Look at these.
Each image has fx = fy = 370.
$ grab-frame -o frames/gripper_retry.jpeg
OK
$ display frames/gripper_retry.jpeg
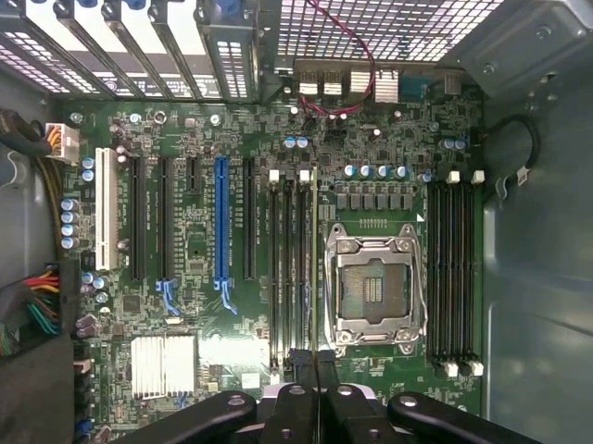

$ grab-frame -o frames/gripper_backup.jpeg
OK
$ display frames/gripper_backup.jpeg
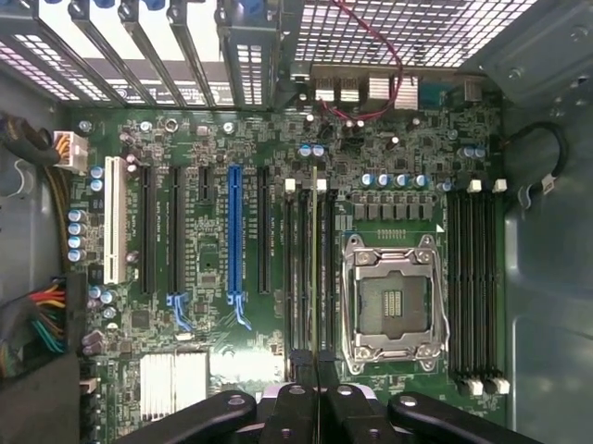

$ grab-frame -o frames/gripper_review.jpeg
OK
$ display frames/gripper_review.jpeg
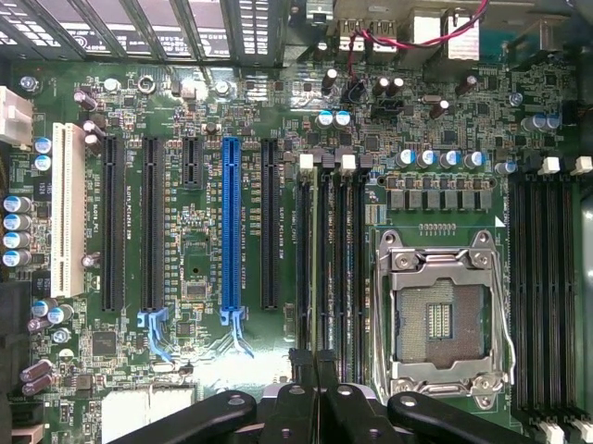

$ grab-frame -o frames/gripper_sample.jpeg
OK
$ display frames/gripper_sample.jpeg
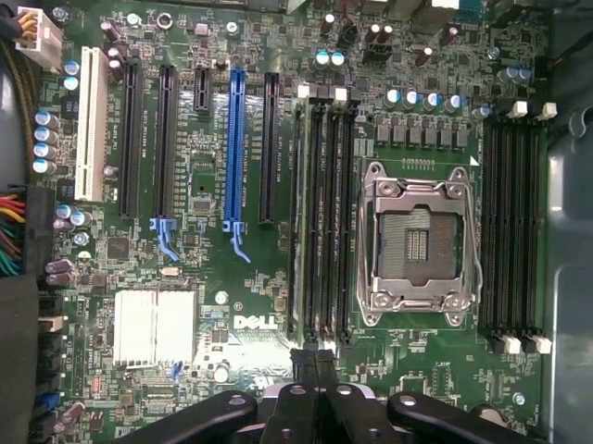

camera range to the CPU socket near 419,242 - 235 millimeters.
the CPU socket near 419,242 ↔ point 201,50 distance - 183 millimeters.
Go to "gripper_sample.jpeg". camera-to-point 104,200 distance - 218 millimeters.
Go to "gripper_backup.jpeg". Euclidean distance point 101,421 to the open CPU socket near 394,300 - 229 millimeters.
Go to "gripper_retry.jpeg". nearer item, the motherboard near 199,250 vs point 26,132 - Point 26,132.
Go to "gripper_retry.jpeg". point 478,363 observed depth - 277 millimeters.
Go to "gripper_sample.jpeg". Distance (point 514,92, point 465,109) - 38 millimeters.
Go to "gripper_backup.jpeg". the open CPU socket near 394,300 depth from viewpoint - 275 millimeters.
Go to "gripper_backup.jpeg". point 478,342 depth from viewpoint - 279 millimeters.
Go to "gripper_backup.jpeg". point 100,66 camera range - 200 millimeters.
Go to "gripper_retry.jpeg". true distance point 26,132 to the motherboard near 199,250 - 129 millimeters.
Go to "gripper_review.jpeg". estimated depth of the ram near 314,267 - 197 millimeters.
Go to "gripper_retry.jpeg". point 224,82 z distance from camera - 236 millimeters.
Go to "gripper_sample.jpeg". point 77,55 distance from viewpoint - 218 millimeters.
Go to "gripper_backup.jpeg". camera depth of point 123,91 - 236 millimeters.
